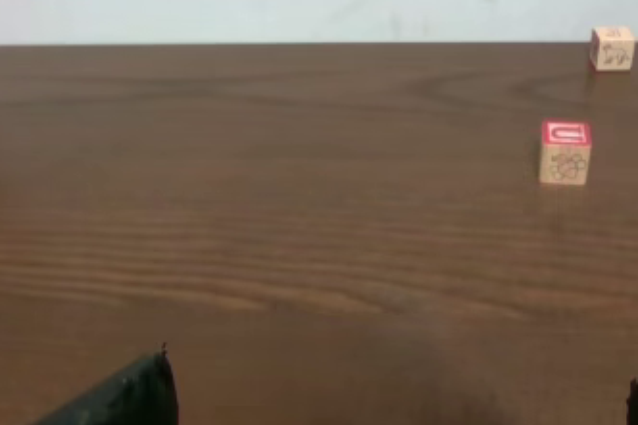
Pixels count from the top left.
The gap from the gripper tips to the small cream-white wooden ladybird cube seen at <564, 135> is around 12.7 inches.
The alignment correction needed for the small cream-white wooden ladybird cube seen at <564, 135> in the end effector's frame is 4.0 inches to the right and 3.3 inches down.
